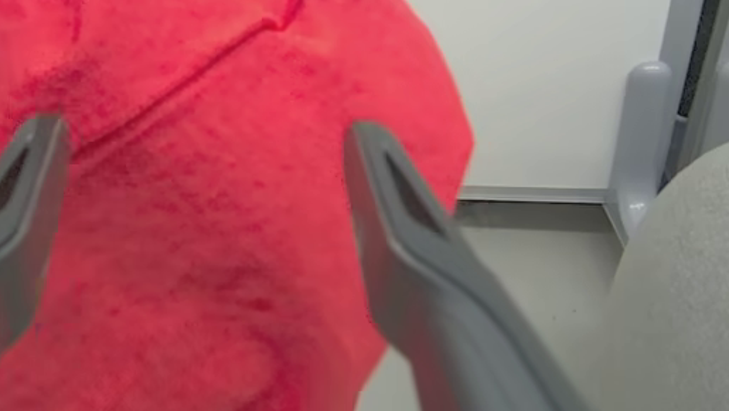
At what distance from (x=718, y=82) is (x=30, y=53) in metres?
0.79

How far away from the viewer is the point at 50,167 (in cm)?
8.6

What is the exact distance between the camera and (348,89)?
0.404 ft

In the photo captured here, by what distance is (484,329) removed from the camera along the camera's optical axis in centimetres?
7.8

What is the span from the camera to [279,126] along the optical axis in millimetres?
115

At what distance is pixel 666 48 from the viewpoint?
75.4 centimetres

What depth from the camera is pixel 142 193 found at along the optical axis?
4.23 inches

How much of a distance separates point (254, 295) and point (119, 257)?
0.02 m

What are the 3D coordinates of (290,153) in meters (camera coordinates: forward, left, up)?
(0.115, 0.012, 0.008)

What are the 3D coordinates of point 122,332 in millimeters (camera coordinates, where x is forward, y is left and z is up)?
(114, 40, -21)

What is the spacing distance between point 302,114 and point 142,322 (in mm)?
44

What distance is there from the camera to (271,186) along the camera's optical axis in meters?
0.11

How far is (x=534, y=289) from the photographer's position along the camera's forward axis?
85.7cm

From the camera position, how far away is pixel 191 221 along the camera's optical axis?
0.11 metres

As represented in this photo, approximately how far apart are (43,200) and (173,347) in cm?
4.2

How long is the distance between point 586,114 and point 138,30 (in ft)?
2.48

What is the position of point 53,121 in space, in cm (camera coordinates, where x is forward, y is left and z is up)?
(9.1, 4.4, 1.1)
